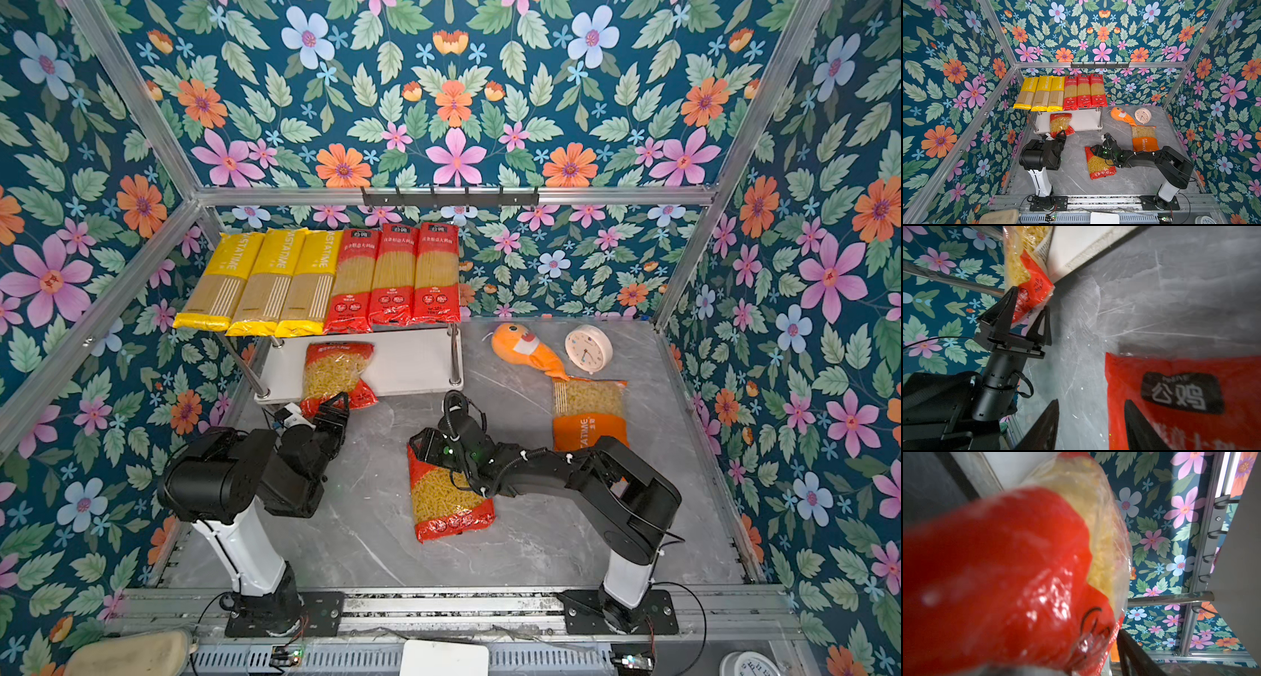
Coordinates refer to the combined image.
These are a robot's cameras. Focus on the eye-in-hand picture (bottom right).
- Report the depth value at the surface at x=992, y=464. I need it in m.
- 0.07m.
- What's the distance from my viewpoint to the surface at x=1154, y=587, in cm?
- 53cm.
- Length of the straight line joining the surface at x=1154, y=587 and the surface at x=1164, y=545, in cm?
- 19cm.
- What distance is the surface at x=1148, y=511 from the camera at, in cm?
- 38cm.
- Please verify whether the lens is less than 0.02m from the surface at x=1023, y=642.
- No.
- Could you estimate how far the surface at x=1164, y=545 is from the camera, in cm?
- 43cm.
